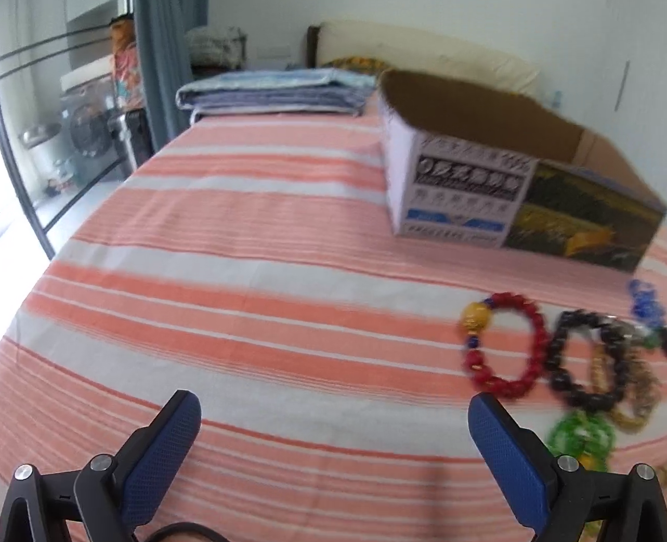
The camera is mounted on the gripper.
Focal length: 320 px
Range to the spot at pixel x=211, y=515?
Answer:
9.2 cm from the camera.
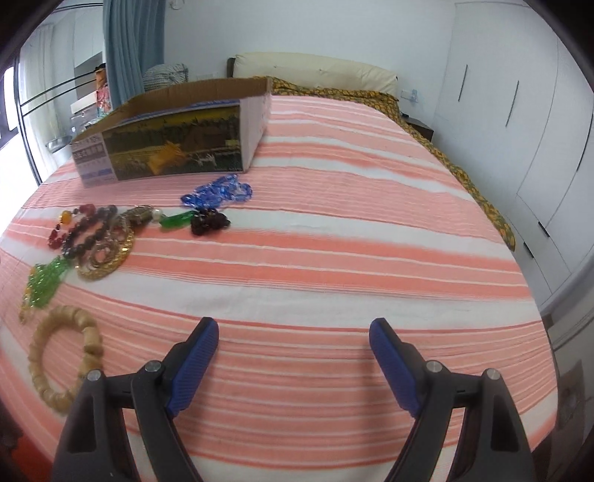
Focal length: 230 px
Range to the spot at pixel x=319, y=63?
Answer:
161.5 cm from the camera.
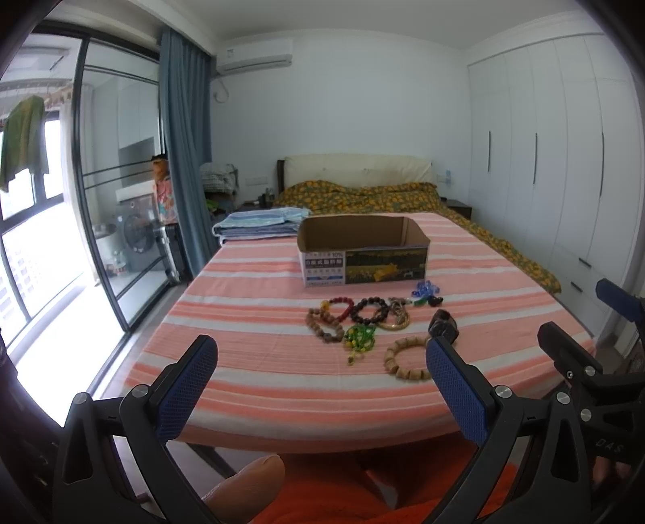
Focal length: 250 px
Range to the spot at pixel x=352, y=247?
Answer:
70.4 cm from the camera.
